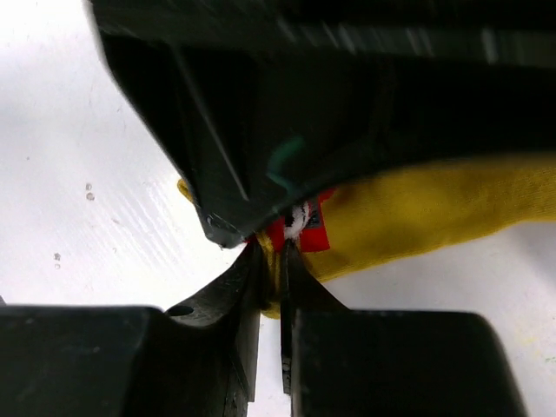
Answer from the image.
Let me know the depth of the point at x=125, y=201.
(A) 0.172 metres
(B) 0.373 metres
A
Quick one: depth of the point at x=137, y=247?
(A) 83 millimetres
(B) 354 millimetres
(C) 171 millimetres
C
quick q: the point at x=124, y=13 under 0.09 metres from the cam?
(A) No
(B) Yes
B
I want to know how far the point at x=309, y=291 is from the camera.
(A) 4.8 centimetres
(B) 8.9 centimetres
B
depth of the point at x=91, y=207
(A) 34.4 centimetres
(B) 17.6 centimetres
B
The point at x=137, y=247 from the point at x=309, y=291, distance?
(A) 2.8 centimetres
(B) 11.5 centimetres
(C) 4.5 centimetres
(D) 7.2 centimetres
B
